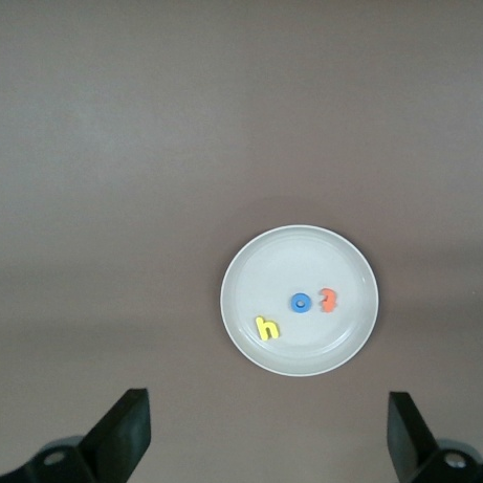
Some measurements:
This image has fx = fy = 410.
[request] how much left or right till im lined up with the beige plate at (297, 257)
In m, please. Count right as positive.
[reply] +0.012
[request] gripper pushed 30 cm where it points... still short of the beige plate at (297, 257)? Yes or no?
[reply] Yes
